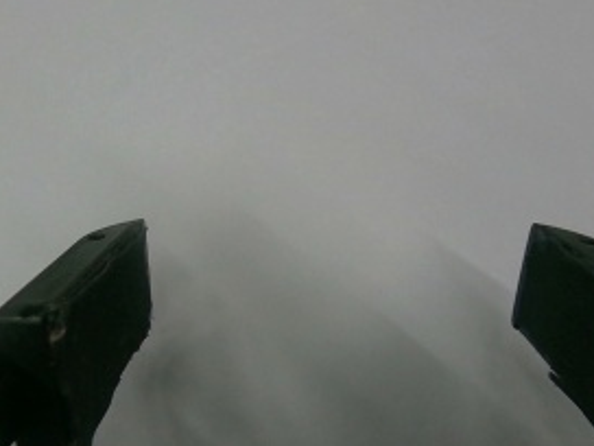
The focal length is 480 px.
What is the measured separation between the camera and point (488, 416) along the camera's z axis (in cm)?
12.3

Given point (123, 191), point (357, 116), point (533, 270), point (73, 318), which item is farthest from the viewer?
point (357, 116)

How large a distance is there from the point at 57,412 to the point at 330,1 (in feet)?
0.645

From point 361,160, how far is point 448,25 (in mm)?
94

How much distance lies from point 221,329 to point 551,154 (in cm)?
13.5

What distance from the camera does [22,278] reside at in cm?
12.6

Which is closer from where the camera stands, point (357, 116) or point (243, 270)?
point (243, 270)

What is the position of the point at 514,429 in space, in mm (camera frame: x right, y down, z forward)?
(56, 53, 122)

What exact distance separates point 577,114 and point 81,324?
0.196m

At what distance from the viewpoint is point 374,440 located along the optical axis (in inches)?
4.60

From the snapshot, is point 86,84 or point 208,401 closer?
point 208,401

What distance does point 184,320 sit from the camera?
126 mm

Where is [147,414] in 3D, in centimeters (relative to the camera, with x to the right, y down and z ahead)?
(-3.6, 4.6, 11.3)

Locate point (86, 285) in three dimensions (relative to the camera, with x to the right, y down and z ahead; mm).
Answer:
(-31, 9, 69)

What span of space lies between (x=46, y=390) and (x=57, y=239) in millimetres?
80

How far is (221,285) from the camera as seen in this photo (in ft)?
0.433

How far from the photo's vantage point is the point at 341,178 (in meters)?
0.157

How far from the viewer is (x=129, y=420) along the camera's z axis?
112mm

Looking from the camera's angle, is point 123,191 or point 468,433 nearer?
point 468,433

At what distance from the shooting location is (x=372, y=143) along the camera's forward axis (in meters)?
0.167

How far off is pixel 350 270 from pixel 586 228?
8.4 cm

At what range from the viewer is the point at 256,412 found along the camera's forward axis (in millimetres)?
117

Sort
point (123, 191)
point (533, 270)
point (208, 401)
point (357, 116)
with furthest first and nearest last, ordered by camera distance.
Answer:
point (357, 116) → point (123, 191) → point (208, 401) → point (533, 270)
